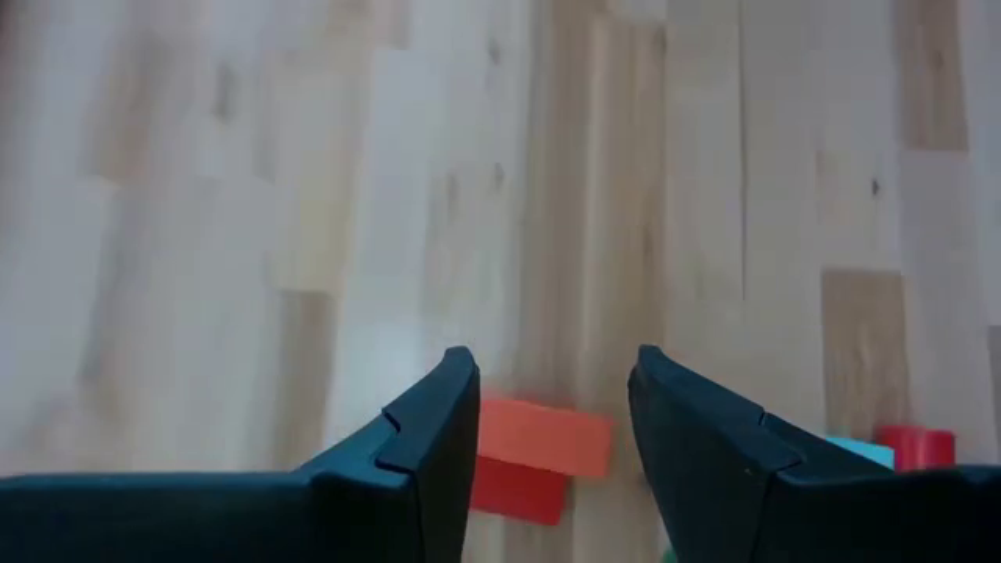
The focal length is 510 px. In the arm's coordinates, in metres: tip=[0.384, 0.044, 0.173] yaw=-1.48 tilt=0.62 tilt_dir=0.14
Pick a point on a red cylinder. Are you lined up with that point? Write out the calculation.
Red cylinder: at (923, 446)
Where the gripper would land if lowered straight down: (538, 405)
Error right in the image ≈ 0.182 m
Error up in the image ≈ -0.022 m
Image right, in the arm's axes = (cos(yaw), sin(yaw)) = (cos(-1.48), sin(-1.48)) = (0.091, -0.996)
Image up, in the arm's axes = (-sin(yaw), cos(yaw)) = (0.996, 0.091)
Move = error right × image right + error up × image up = 0.182 × (0.091, -0.996) + (-0.022) × (0.996, 0.091) = (-0.005, -0.183) m
Target = tip + move = (0.384, 0.044) + (-0.005, -0.183) = (0.379, -0.139) m
Length of the move = √((-0.005)² + (-0.183)²) = 0.183 m
Lined up (within 0.02 m)? 0.183 ≥ 0.02, so no
